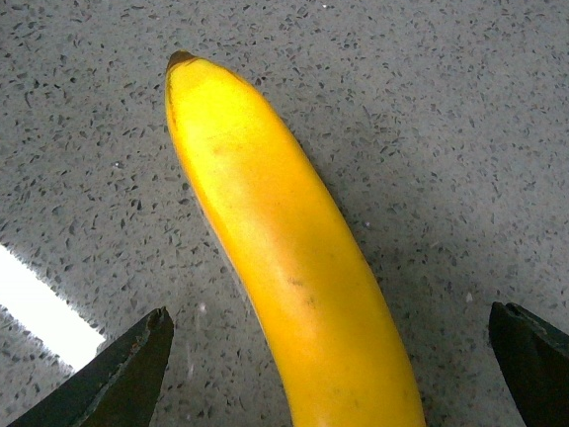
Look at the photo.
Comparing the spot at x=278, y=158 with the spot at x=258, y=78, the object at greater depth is the spot at x=258, y=78.
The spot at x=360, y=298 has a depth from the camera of 94 millimetres.
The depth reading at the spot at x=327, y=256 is 95 millimetres.
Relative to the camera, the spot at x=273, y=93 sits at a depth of 144 millimetres.
